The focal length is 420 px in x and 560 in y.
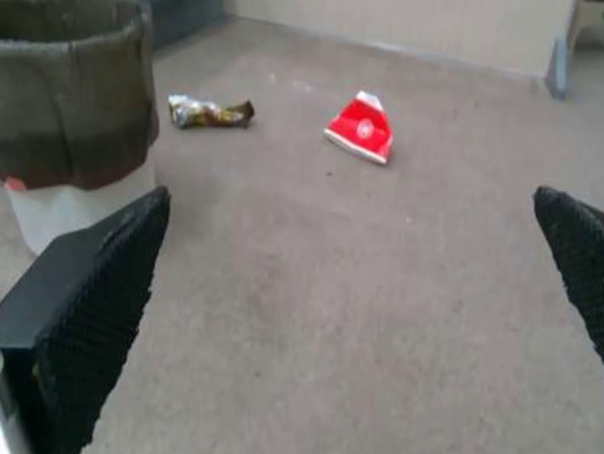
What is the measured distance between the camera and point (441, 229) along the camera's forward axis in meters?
0.717

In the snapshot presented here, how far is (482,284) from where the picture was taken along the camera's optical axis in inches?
24.52

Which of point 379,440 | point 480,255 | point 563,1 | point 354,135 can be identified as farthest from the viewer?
point 563,1

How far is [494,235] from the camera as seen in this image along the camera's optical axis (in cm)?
71.2

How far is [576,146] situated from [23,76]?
1.105 meters

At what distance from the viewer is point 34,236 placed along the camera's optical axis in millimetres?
583

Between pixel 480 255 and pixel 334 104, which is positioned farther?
pixel 334 104

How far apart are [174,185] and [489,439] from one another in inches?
22.91

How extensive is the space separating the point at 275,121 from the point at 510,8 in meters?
0.893

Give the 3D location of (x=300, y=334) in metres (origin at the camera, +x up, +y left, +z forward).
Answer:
(-0.103, 0.001, 0.541)

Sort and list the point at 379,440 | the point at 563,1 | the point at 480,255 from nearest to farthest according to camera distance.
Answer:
the point at 379,440 → the point at 480,255 → the point at 563,1

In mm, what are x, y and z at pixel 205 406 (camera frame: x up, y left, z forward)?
(-146, 104, 463)

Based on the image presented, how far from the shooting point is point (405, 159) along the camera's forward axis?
2.904 feet

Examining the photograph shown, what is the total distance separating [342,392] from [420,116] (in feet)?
2.324

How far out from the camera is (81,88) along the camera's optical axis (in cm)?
48.5

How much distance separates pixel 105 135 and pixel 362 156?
0.519m

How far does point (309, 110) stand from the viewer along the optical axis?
104.2cm

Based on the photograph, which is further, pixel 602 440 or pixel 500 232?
pixel 500 232

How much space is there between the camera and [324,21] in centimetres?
157.6

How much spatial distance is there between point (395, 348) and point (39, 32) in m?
0.635

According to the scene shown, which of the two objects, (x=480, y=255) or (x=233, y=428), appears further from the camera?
(x=480, y=255)

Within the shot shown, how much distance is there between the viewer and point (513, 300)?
1.973 feet

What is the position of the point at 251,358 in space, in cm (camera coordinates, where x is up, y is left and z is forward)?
(-11.8, 6.0, 51.1)
